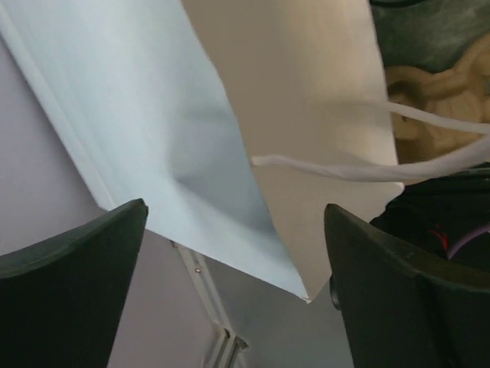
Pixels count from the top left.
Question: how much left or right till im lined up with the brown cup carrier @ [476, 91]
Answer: 18cm to the right

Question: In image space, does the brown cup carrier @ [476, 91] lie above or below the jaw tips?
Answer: above

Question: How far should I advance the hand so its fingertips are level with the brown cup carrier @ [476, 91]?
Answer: approx. 13cm

